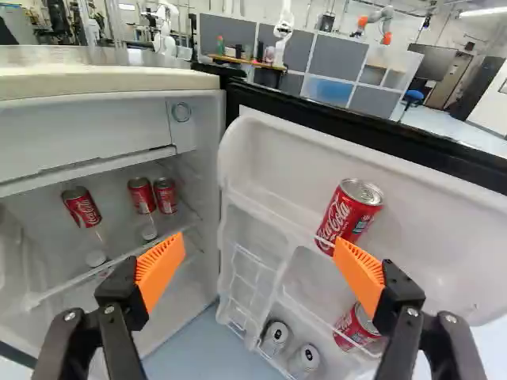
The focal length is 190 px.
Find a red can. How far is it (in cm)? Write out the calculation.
Position in the image: (139, 186)
Opposite edges: (136, 177), (148, 213)
Size in the image = √((148 - 136)² + (213 - 177)²) = 38 px
True size ≈ 11.1 cm
Depth = focal length · true size / size in the image = 190 · 11.1 / 38 = 55.5 cm
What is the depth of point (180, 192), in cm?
62.5
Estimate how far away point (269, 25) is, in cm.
268.8
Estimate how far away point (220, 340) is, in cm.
67.0
